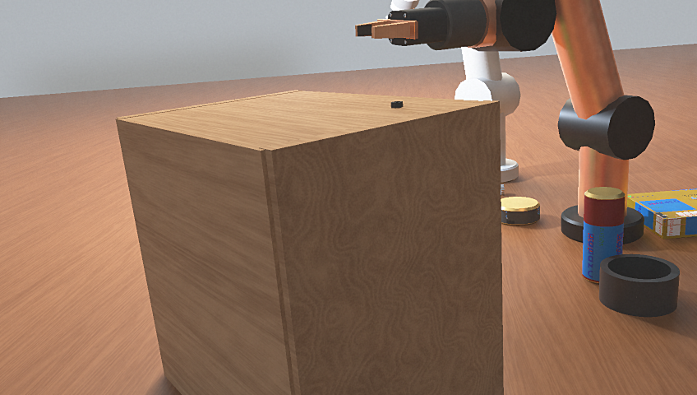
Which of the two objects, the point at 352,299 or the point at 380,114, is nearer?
the point at 352,299

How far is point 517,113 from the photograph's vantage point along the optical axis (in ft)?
7.777

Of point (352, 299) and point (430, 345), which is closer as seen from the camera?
point (352, 299)

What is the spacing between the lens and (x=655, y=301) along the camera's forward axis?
2.466ft

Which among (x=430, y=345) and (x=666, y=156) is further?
(x=666, y=156)

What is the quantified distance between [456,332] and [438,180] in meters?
0.146

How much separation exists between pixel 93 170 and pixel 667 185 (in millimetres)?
1690

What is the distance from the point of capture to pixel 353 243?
44.3 cm

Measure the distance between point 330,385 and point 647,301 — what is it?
0.493 m

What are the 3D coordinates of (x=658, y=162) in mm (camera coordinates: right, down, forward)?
(772, -87, 1479)

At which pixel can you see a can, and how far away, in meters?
(602, 229), 0.830 meters

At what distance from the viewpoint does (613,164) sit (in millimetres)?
981

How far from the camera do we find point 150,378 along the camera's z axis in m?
0.718

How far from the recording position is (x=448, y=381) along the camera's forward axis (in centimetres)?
54.0

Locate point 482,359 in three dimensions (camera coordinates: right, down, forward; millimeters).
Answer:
(128, 154, 567)

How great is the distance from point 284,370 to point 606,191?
0.588 meters

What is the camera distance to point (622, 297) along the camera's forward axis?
76.7 centimetres

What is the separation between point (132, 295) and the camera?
959mm
